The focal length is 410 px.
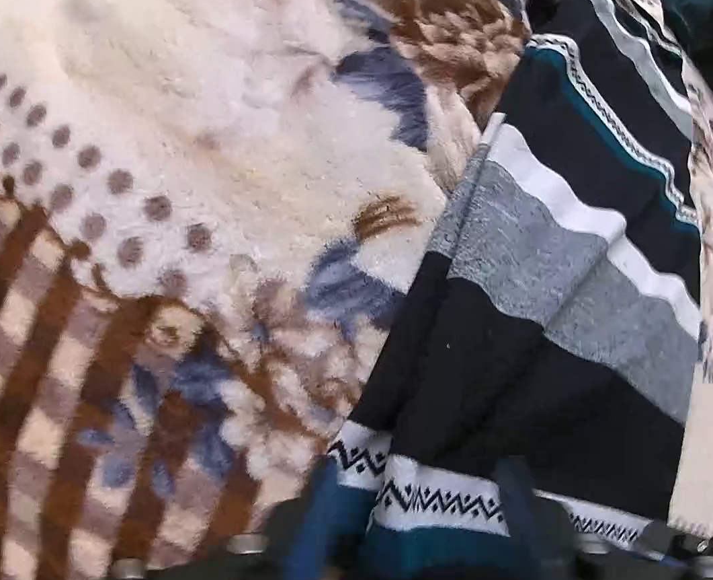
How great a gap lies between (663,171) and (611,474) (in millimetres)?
249

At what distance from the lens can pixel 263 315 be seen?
14.7 cm

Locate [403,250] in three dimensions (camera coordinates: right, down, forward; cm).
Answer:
(1.9, -1.7, 17.0)

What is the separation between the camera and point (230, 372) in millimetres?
139

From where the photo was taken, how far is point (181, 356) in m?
0.13

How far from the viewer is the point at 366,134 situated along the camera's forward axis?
174 millimetres

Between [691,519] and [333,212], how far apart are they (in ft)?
1.22

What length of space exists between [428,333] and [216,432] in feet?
0.29

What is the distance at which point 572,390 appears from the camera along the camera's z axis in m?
0.17

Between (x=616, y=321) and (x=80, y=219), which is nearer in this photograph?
(x=80, y=219)

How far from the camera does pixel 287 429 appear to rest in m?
0.14

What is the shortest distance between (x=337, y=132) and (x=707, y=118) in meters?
0.57

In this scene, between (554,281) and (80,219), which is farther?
(554,281)

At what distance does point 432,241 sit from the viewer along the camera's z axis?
6.80 inches

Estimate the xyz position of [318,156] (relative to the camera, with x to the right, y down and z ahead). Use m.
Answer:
(-0.017, -0.056, 0.165)

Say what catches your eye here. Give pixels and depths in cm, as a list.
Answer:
- knitted sweater (554, 275): 18.4 cm
- fleece blanket (156, 122): 14.4 cm

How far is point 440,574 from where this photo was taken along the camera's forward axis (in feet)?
0.45

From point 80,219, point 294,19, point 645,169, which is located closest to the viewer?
point 80,219
